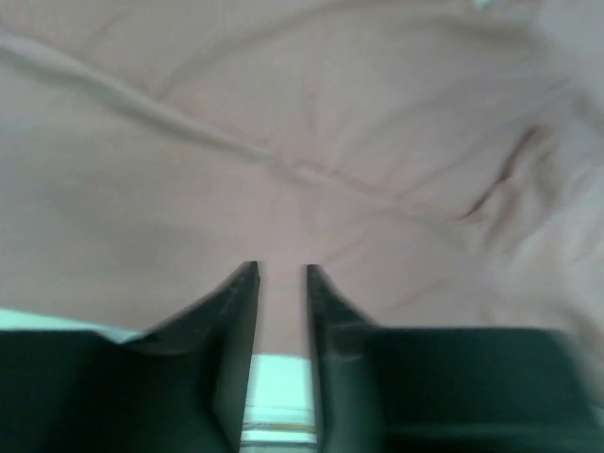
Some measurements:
So how far away from us is point [19, 226] in this picture (cm)? Answer in a sentence.
Answer:
The distance from the camera to point [19, 226] comes out to 23.7 centimeters.
Say the depth of point [33, 284]. Answer in cm. Tell me briefly.
Answer:
Point [33, 284] has a depth from the camera of 24.6 centimeters.
How far away from the viewer does point [136, 219] sit (cm)? Answer in a sentence.
Answer:
As far as I can tell, point [136, 219] is 25.3 centimeters from the camera.
Please verify whether the lens is less than 10 centimeters from point [35, 296].
Answer:
No.
How far does point [180, 192] lie from the point of view of this shot (cm)? Tell me briefly.
Answer:
Point [180, 192] has a depth from the camera of 25.6 centimeters.
What's the distance from my viewpoint to point [222, 41] (cm)? Tell me briefly.
Answer:
Point [222, 41] lies at roughly 24.2 centimeters from the camera.
Need depth of point [70, 109] from the camera. Answer in cm. Tell me briefly.
Answer:
The depth of point [70, 109] is 22.9 centimeters.
